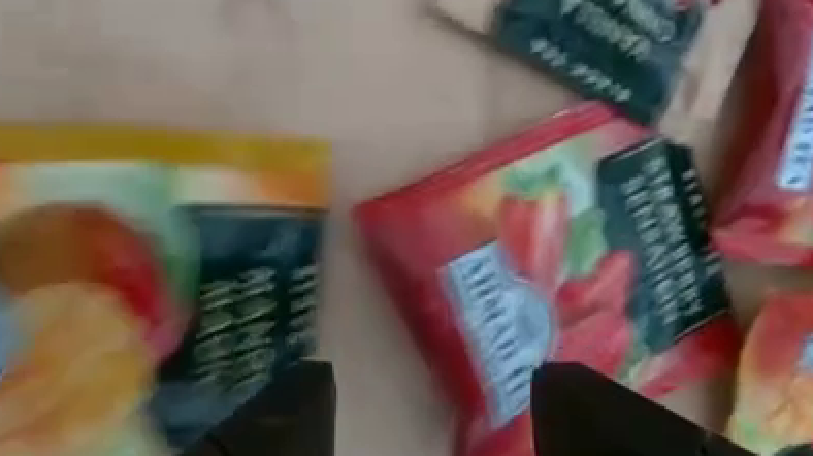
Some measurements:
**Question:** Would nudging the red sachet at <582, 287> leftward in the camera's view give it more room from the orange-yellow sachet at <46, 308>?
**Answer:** no

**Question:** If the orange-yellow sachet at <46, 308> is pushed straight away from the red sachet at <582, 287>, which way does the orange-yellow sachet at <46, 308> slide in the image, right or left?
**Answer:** left

